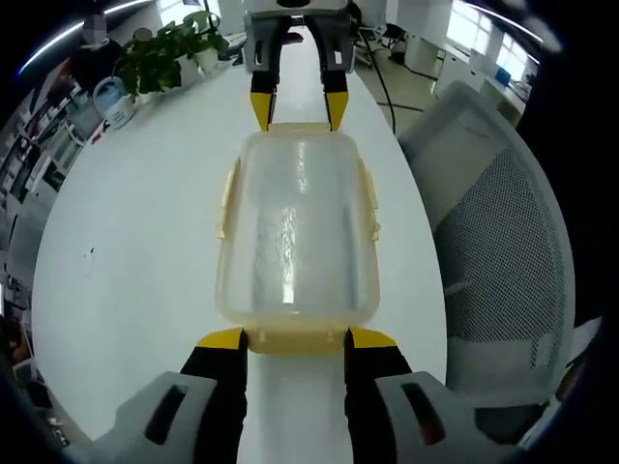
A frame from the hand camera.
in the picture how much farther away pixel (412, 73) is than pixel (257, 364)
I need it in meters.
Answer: 1.902
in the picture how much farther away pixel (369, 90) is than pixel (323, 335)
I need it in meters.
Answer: 1.591
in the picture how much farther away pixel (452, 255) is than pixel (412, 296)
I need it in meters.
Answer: 0.033
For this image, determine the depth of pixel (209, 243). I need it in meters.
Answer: 0.243
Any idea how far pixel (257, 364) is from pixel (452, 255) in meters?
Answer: 0.291
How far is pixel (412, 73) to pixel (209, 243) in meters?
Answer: 3.565
